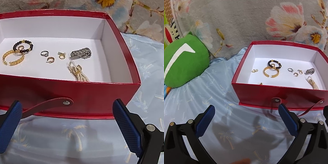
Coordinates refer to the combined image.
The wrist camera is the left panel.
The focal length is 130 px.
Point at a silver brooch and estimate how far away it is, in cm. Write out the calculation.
Position in the image: (80, 54)
Edges: (70, 57), (91, 51)
Apparent span = sqrt((91 - 70)^2 + (57 - 51)^2) = 22 px
Real span ≈ 5.3 cm
Distance from the camera = focal length * real span / apparent span = 130 * 5.3 / 22 = 31.3 cm
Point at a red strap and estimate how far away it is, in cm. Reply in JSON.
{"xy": [46, 105], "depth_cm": 17.1}
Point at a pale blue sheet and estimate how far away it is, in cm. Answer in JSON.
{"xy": [161, 94], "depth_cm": 26.1}
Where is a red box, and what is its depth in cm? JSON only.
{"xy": [46, 94], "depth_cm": 16.9}
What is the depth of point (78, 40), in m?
0.38
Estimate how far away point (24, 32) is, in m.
0.38
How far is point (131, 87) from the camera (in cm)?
15.1
